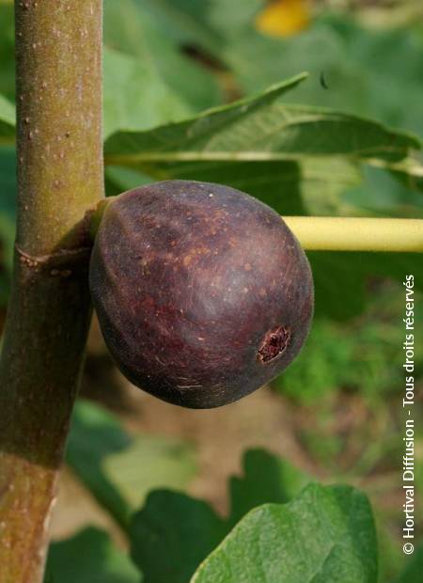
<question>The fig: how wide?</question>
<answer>50 millimetres.</answer>
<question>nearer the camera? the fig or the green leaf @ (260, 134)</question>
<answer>The fig.</answer>
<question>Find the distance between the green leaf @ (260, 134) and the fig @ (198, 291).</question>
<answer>100 millimetres.</answer>
